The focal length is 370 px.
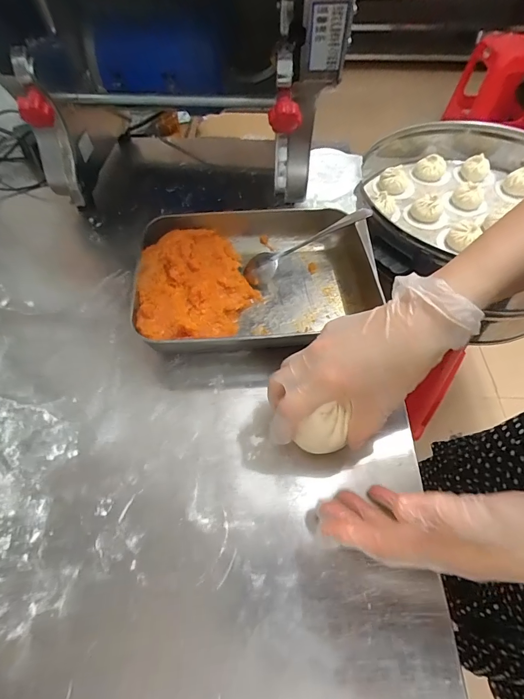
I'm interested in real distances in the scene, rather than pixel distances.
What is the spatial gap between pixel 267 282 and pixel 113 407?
22.3 cm

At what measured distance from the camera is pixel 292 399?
28.5cm

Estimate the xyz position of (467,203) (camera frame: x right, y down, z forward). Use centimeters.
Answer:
(46.7, -33.1, 85.0)

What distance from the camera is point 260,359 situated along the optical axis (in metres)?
0.408

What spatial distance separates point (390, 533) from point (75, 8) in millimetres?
584

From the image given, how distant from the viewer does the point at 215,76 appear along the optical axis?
1.763 feet

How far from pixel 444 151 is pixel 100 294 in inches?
37.86

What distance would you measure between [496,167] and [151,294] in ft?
3.279

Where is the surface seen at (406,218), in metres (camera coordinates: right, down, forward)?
(0.323, -0.293, 0.839)

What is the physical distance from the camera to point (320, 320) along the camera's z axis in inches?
16.46

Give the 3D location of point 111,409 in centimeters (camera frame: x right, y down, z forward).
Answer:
(-14.2, 5.7, 35.3)

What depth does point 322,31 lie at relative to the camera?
1.136ft

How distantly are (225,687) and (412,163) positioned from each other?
118.8 cm

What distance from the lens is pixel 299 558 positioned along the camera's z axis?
0.929ft

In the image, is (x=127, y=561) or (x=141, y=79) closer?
(x=127, y=561)

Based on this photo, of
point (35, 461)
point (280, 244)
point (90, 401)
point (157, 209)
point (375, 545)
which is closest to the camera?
point (375, 545)

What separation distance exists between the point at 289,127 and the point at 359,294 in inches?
7.78

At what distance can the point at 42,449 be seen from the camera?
0.334 meters

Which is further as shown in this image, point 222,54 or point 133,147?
point 133,147

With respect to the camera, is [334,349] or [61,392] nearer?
[334,349]

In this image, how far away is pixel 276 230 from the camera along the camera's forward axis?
47.7 centimetres

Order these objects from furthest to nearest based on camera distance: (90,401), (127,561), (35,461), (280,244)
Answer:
1. (280,244)
2. (90,401)
3. (35,461)
4. (127,561)

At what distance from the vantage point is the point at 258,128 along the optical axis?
104.3 centimetres
